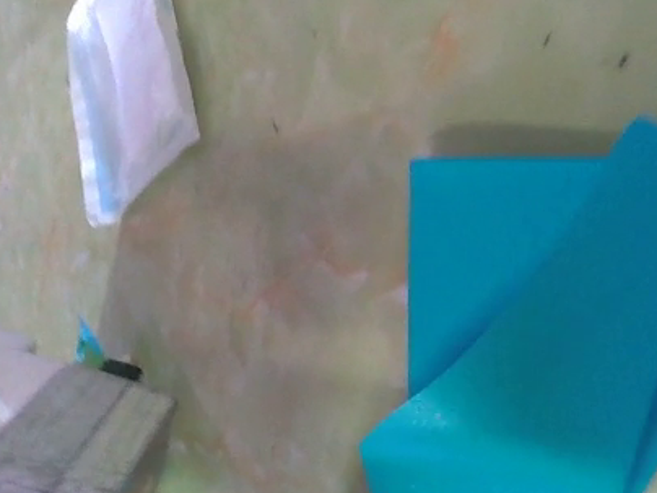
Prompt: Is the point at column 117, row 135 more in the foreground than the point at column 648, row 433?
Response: no

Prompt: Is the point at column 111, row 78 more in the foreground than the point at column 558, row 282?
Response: no

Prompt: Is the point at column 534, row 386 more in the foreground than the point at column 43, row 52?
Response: yes

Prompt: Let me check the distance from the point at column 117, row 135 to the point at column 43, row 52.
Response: It's about 12.3 centimetres.

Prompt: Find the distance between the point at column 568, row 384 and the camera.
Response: 11.4 centimetres.

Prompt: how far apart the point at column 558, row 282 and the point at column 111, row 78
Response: Somewhere around 22.2 centimetres.

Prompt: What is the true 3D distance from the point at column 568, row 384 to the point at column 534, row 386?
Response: I'd say 0.7 centimetres.

